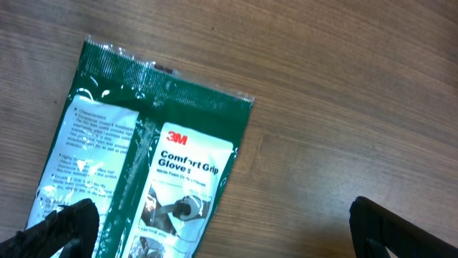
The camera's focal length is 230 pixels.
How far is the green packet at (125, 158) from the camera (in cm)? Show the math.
Physical span ~ 14.2 cm
Edges: (55, 134), (222, 193)
Span in the image = sqrt((222 - 55)**2 + (193 - 134)**2) = 177 px
Depth = focal length * physical span / span in the image = 230 * 14.2 / 177 = 18.5 cm
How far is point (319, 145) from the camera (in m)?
0.23
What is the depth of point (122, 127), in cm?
18.8
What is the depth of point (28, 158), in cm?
17.9
